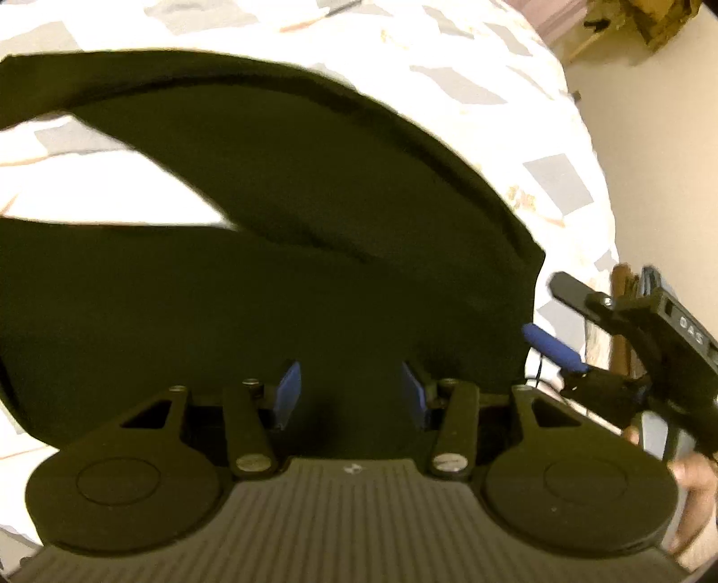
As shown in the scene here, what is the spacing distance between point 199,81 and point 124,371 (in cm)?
31.4

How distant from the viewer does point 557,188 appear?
520 mm

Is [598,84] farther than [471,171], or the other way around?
[598,84]

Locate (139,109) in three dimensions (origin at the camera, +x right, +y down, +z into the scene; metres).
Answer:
(-0.236, -0.193, 0.275)

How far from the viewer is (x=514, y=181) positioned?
48.9 cm

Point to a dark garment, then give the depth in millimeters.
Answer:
(313, 201), 319 millimeters

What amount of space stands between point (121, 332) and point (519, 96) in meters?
0.73

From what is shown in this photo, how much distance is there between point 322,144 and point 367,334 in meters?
0.21

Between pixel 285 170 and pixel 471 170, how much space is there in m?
0.26

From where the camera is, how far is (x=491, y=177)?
0.47 metres

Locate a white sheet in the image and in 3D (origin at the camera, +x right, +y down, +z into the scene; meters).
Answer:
(494, 89), at (0.272, -0.376, 0.520)

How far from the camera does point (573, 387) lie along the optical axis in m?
0.20

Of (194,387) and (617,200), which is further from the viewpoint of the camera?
(617,200)

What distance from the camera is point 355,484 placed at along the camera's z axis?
5.5cm

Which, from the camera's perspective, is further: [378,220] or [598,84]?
[598,84]

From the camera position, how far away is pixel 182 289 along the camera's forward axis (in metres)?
0.25

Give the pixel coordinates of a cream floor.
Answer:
[650,157]

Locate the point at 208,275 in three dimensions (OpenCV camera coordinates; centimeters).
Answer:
(-11.9, -0.7, 25.7)

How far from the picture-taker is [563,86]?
0.75m

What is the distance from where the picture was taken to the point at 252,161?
0.31 m
